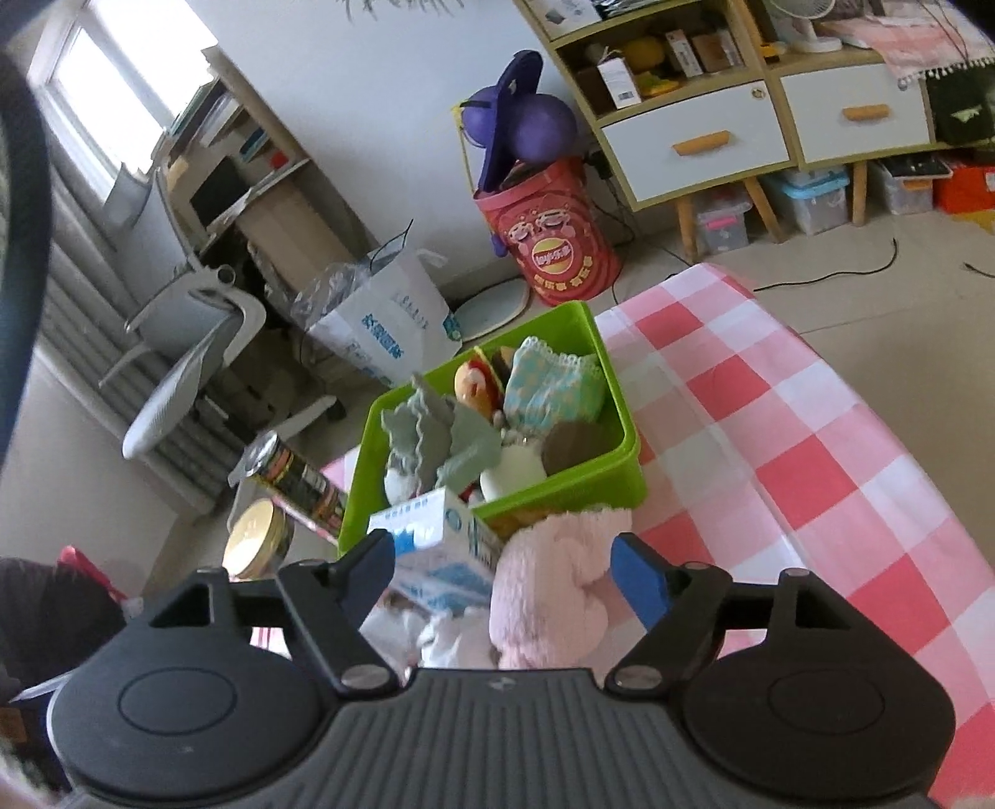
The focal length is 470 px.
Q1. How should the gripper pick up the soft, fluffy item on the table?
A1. Pinch a raised fold and lift gently

Q2. Set the gripper width for the patterned cloth at (553, 386): how wide is it?
A2. 7.9 cm

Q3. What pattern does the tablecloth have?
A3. Red, pink and white checks

Q4. closest to cam between the pink fluffy cloth at (546, 585) and the patterned cloth at (553, 386)?
A4. the pink fluffy cloth

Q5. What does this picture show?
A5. A black gripper is held over a table in a room, with a green bin of soft items, a box, a can and a pink fluffy item in front of it, and shelves and an office chair in the background.

